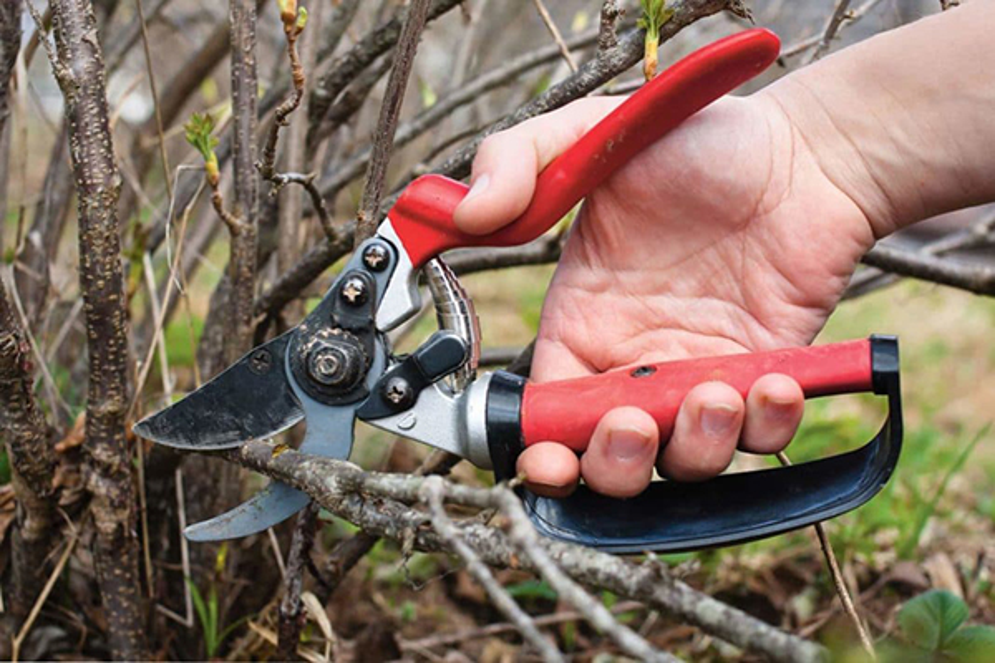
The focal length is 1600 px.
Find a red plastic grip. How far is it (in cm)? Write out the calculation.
Position in the image: (587, 151)
Edge pixels: (408, 251), (780, 45)
Apparent size = sqrt((780 - 408)**2 + (251 - 45)**2) = 425 px
Physical size ~ 11.3 cm
Distance from the camera = focal length * physical size / apparent size = 1600 * 11.3 / 425 = 42.5 cm
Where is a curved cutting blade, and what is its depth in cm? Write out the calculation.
Position in the image: (282, 494)
Edge pixels: (203, 541), (385, 352)
Apparent size = sqrt((385 - 203)**2 + (541 - 352)**2) = 262 px
Physical size ~ 7.0 cm
Distance from the camera = focal length * physical size / apparent size = 1600 * 7.0 / 262 = 42.7 cm
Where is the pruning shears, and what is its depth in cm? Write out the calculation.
Position in the image: (506, 401)
Edge pixels: (135, 428), (897, 355)
Apparent size = sqrt((897 - 135)**2 + (428 - 355)**2) = 765 px
Physical size ~ 20.4 cm
Distance from the camera = focal length * physical size / apparent size = 1600 * 20.4 / 765 = 42.7 cm
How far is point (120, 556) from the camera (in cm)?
47.8
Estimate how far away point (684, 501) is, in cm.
43.0
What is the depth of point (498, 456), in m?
0.42
